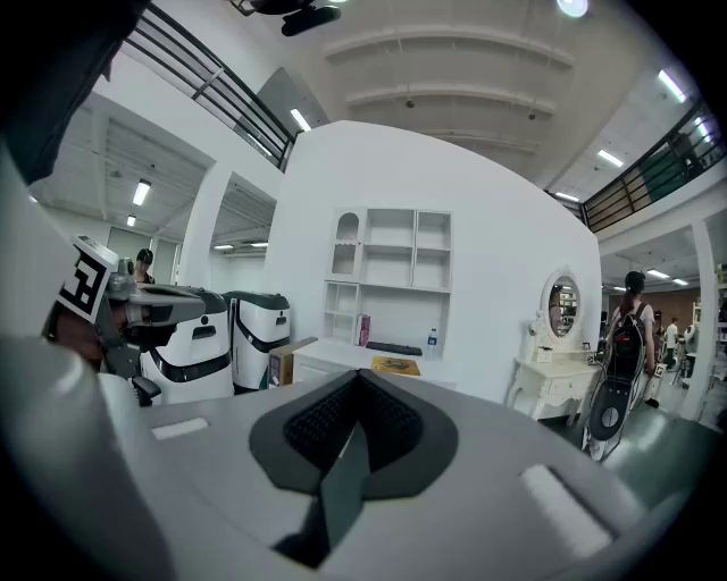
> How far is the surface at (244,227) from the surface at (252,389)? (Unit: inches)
Approximately 137.9 in.
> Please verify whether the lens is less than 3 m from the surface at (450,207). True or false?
true
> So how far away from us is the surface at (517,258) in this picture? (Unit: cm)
It's 122.1 cm away.
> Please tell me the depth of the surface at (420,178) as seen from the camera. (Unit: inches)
58.7 in, roughly.
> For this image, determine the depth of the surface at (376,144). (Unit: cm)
It's about 166.3 cm away.
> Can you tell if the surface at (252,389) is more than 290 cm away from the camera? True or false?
false
